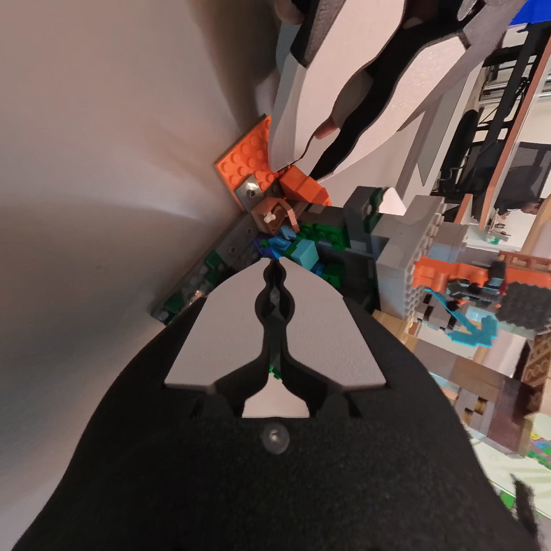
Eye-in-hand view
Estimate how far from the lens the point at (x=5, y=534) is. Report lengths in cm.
10.5 cm
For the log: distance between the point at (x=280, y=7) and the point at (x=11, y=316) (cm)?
16.5 cm
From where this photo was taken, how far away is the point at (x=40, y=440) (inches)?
4.1 in
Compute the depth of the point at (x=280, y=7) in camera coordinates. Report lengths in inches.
3.9 in
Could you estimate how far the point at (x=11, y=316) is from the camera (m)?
0.086 m
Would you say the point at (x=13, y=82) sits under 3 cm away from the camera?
No
